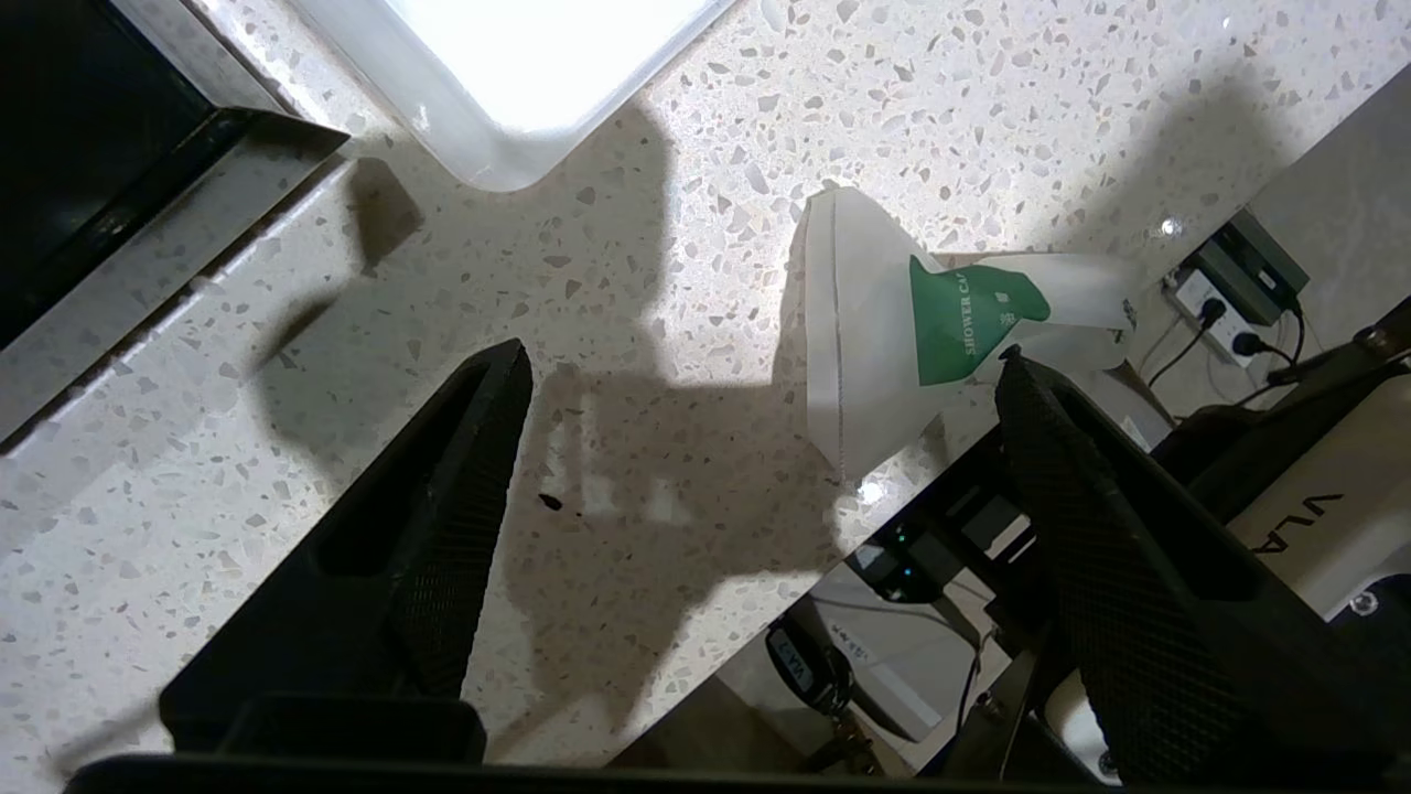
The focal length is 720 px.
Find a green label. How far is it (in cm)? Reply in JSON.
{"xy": [977, 299], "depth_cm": 14.3}
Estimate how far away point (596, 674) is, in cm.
20.0
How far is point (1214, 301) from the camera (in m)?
1.162
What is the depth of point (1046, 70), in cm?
17.6
